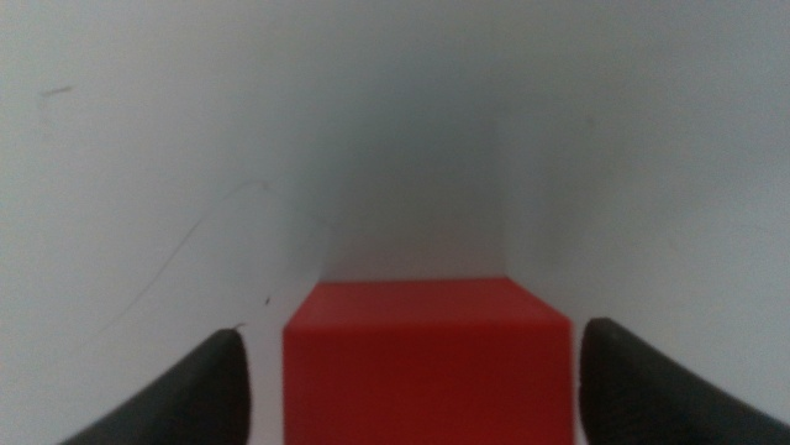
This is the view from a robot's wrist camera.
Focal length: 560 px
Move the jaws to point at the red cube: how far each way?
Along its own axes, the gripper should go toward the red cube by 0.002 m right and 0.007 m up.
